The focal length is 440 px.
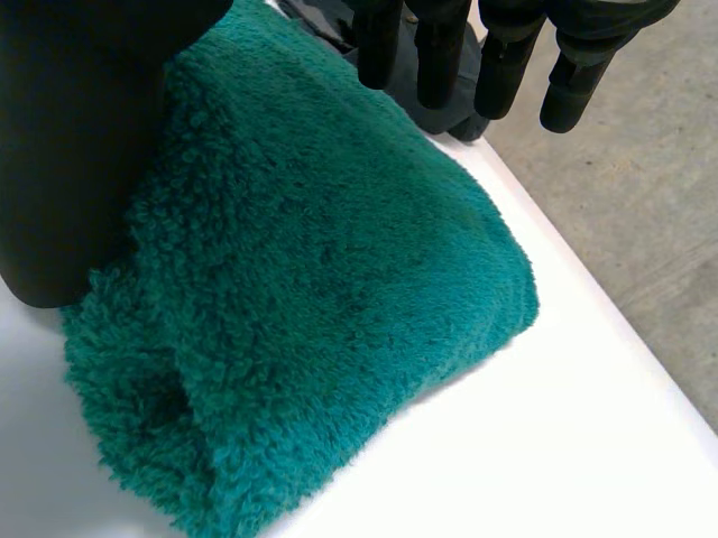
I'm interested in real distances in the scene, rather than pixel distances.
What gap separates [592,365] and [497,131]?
1.949 feet

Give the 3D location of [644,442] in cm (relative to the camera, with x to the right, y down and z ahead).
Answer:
(20.0, 12.3, 30.3)

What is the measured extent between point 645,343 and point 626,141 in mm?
301

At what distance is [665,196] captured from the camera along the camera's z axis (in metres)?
0.61

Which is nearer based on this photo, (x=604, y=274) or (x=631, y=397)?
(x=631, y=397)

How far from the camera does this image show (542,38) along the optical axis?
797 millimetres

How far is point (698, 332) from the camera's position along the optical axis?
1.829 feet

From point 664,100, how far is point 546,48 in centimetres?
23.7

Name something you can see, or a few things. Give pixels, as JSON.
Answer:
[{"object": "thick towel", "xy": [337, 280]}]

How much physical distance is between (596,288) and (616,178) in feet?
0.60

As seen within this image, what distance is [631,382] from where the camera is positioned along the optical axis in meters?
0.38

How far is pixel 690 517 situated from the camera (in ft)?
0.88

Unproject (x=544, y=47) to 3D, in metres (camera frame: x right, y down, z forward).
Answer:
(0.340, -0.392, 0.788)

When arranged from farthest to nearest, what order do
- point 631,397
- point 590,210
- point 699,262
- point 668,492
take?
point 590,210, point 699,262, point 631,397, point 668,492

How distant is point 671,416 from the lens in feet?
1.35

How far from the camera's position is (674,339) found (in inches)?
22.59

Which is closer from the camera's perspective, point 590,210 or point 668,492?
point 668,492

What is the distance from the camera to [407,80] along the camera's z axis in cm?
40.1
